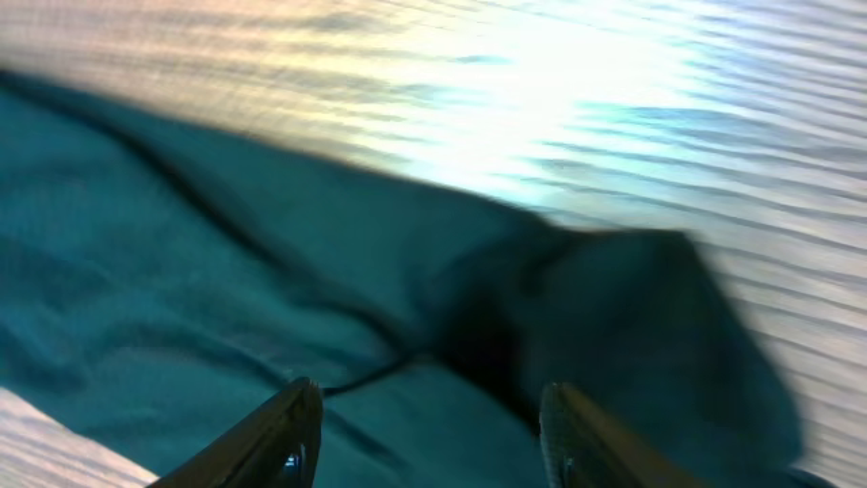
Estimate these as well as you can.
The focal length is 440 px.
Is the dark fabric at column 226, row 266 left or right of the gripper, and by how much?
Left by 10.8 cm.
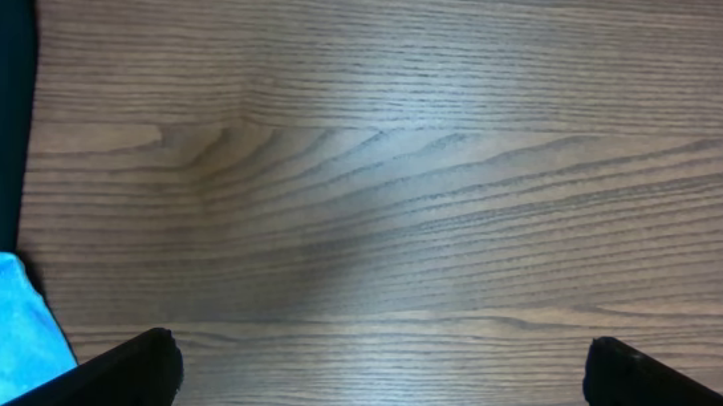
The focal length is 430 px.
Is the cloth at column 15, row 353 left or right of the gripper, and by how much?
Left by 21.6 cm.
